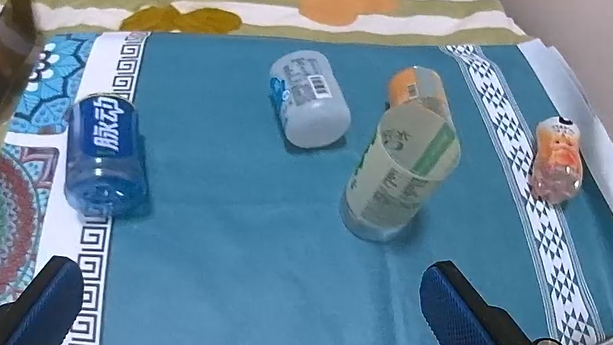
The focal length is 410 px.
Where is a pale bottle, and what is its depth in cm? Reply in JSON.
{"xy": [310, 101], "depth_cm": 34.0}
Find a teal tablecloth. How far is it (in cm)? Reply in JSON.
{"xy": [257, 304], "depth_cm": 29.5}
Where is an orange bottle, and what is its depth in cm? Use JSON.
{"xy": [416, 88], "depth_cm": 36.5}
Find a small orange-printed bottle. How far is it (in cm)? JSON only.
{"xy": [556, 161], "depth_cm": 33.5}
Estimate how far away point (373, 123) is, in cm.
40.8
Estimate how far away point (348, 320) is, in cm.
29.1
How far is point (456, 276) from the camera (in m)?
0.097
